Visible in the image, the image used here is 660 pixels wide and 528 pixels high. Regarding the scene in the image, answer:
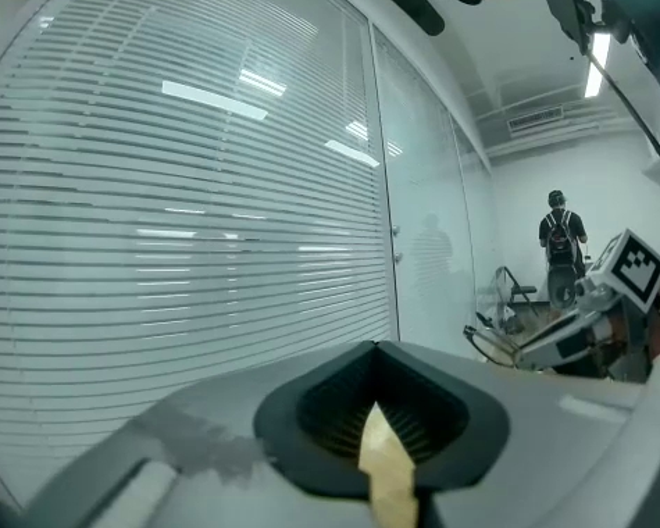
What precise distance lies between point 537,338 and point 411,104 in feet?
4.47

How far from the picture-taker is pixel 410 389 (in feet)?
0.24

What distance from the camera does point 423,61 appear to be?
46.58 inches

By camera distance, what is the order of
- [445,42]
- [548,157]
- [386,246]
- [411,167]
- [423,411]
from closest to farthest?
1. [423,411]
2. [386,246]
3. [411,167]
4. [445,42]
5. [548,157]

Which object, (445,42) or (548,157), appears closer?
(445,42)

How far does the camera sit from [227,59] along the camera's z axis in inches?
14.28

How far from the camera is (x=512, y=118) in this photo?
223.8 cm

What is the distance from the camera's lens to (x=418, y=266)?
885mm

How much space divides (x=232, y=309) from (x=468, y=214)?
1.75 metres

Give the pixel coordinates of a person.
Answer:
(557, 242)

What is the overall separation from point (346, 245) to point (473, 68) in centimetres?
336.5

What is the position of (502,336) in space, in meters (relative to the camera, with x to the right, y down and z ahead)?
(0.188, 0.090, 0.186)

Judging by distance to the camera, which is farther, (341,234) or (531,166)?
(531,166)

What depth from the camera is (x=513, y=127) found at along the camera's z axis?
2256mm

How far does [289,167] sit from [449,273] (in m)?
1.06

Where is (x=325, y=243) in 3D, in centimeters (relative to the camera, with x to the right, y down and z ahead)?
(-1.2, -5.5, 58.0)

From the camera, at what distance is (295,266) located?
1.712ft

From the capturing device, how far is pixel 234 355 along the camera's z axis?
427 millimetres
